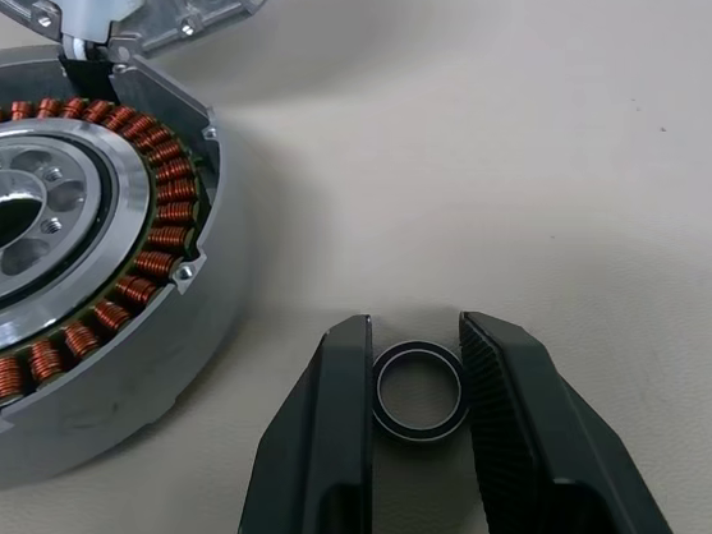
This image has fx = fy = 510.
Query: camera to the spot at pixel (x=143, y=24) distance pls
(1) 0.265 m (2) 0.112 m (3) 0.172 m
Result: 2
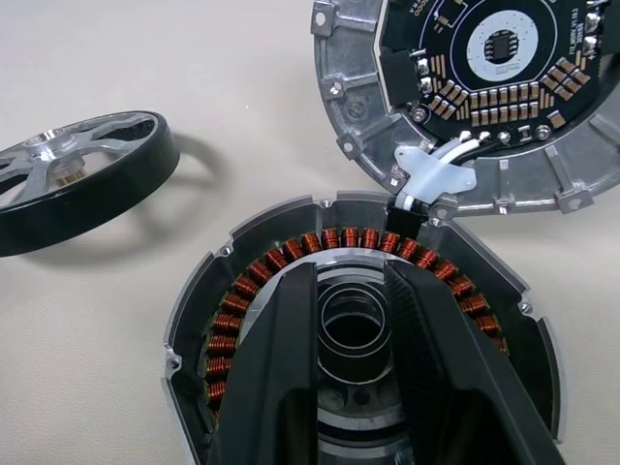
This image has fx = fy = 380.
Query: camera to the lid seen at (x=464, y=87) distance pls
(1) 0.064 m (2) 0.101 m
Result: 2
